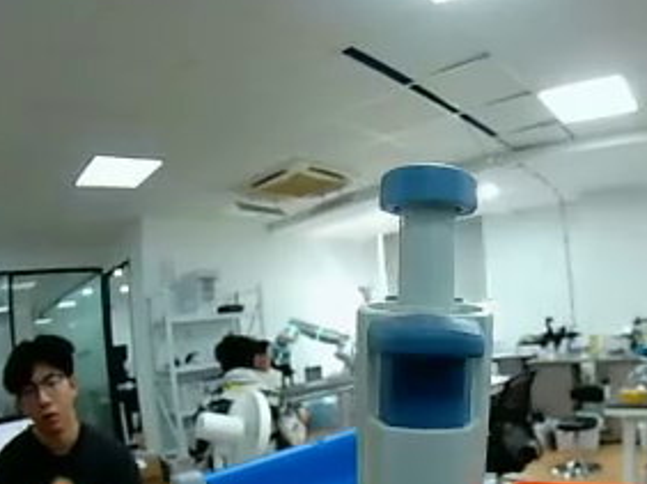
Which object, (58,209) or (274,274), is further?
(274,274)

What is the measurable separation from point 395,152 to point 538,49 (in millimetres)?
1746

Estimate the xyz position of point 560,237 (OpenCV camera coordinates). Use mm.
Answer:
(2616, -152, 5027)

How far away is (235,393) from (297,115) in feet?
6.27

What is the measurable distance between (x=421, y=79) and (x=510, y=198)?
268.3 cm

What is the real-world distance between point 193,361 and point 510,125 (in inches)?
142.55

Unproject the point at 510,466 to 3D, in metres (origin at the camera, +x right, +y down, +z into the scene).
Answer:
(0.971, 1.156, 2.209)

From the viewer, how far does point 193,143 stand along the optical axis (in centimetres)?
352.5

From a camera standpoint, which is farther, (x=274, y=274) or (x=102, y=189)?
(x=274, y=274)

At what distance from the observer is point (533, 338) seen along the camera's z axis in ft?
14.29

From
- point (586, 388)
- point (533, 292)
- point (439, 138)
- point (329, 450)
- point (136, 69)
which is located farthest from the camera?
point (533, 292)

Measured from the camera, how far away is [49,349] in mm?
1154

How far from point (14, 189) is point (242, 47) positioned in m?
2.51

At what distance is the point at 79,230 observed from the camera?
5053 millimetres

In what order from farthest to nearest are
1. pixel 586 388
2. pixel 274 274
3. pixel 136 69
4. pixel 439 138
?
pixel 274 274, pixel 439 138, pixel 586 388, pixel 136 69

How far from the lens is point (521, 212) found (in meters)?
5.41

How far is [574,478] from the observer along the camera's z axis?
8.617ft

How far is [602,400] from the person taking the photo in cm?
296.5

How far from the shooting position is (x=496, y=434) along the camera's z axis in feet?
7.73

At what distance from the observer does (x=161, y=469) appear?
3777 mm

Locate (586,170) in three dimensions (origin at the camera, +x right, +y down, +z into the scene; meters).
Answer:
(2.386, -0.795, 4.104)

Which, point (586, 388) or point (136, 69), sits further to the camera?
point (586, 388)

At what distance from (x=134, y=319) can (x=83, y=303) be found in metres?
1.18
